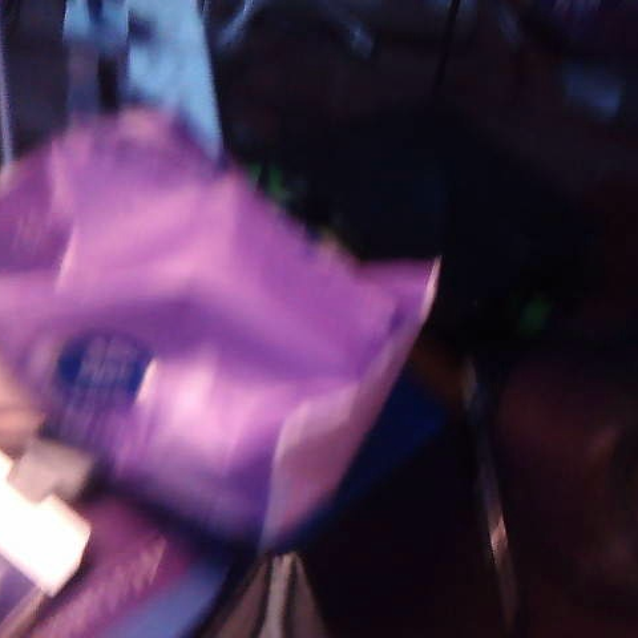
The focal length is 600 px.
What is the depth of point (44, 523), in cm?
20.3
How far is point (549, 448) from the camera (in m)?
0.28
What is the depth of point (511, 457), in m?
0.27
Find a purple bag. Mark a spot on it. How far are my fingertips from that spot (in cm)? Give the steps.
Where the fingertips would meet: at (280, 562), depth ~ 9.5 cm
Purple bag: at (197, 344), depth ~ 17.8 cm
Ahead = object depth - fingertip depth = 17.8 - 9.5 = 8.3 cm
Right of the fingertips ~ -3.3 cm
Down from the fingertips ~ -3.1 cm
Total distance = sqrt(ahead**2 + right**2 + down**2) = sqrt(8.3**2 + (-3.3)**2 + (-3.1)**2) = 9.5 cm
